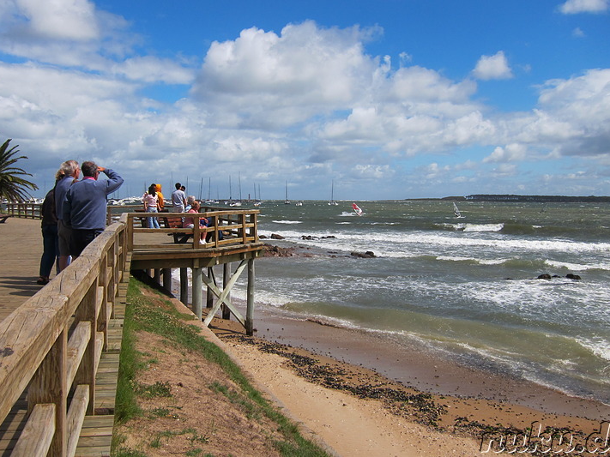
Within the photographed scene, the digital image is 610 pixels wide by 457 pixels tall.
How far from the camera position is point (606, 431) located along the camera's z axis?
927cm

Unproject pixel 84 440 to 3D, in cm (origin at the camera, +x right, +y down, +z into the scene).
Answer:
(-141, 136, 335)

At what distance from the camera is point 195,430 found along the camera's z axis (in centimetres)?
516

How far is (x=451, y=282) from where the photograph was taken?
2370 centimetres

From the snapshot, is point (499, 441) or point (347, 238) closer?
point (499, 441)

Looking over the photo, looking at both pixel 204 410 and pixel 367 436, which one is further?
pixel 367 436

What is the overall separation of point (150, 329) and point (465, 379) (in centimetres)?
696

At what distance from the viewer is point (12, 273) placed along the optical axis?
8707 mm

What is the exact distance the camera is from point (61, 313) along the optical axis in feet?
7.20

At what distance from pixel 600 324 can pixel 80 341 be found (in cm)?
1678

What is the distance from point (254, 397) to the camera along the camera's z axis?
7168mm

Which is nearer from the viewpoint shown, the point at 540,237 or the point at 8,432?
the point at 8,432

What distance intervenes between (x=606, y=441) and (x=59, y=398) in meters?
9.45

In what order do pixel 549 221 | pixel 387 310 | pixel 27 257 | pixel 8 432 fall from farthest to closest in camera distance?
pixel 549 221, pixel 387 310, pixel 27 257, pixel 8 432

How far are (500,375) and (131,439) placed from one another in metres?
9.57

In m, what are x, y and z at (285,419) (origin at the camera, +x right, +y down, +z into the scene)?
(-0.25, 2.43, 6.71)

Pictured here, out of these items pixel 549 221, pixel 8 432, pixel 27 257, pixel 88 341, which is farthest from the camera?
pixel 549 221

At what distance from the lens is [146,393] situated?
5564 mm

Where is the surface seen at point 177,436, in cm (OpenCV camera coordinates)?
(-118, 192, 484)

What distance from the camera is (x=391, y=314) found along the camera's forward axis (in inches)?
675

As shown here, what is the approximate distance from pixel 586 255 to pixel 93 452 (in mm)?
39142

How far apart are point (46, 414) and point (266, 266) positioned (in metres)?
25.7

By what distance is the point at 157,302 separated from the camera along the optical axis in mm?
11088
